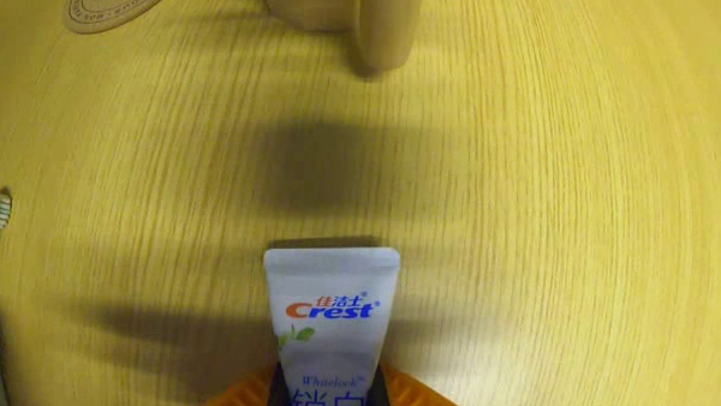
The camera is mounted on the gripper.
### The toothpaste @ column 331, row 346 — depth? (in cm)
Approximately 11.7 centimetres

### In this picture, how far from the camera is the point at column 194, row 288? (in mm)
Approximately 149 millimetres

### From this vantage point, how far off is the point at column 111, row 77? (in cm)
Approximately 17.4 centimetres

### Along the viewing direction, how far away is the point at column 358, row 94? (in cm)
Approximately 17.3 centimetres

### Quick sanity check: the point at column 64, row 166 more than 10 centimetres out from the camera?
Yes

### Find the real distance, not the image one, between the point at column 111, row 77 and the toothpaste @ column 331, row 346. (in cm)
Approximately 19.5 centimetres

